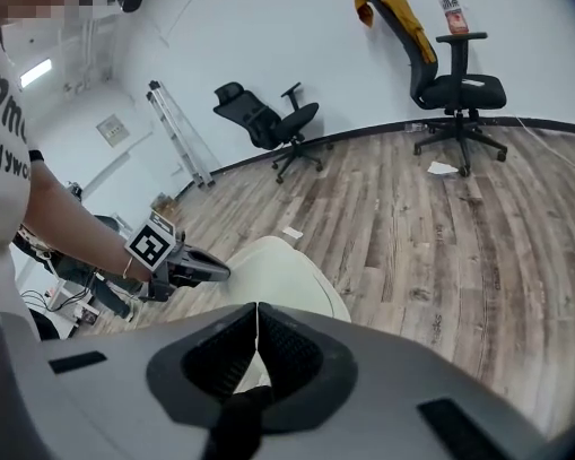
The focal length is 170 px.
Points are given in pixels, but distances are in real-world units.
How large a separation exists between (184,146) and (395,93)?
2.754 m

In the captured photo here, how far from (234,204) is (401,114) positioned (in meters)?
1.805

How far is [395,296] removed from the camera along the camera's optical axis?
60.8 centimetres

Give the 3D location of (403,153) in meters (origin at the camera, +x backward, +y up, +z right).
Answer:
(-1.120, 0.552, 0.888)

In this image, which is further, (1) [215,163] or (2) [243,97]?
(1) [215,163]

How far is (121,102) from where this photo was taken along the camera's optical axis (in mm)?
1815

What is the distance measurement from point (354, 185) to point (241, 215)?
961 mm

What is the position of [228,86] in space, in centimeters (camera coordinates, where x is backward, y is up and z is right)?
(-132.3, 145.0, -54.1)

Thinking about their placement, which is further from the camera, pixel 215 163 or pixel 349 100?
pixel 215 163

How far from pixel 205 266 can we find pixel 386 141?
1.652m

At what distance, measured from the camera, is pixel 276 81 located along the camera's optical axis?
4.418 feet

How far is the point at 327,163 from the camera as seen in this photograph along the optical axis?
1465 millimetres

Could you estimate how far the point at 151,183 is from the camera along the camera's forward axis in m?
2.666

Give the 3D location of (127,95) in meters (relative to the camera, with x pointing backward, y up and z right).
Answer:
(-1.856, 2.650, -3.029)

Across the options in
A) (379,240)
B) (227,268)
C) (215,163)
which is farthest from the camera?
(215,163)

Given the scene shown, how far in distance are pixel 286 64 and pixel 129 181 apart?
323.4cm

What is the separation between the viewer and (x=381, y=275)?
68.9 centimetres

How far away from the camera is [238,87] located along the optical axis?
138.8 cm

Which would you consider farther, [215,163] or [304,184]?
[215,163]

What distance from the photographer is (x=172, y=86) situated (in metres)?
1.625

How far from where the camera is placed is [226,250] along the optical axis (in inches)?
48.86

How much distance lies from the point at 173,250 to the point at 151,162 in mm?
3682

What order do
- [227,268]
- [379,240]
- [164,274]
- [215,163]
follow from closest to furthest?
1. [164,274]
2. [227,268]
3. [379,240]
4. [215,163]
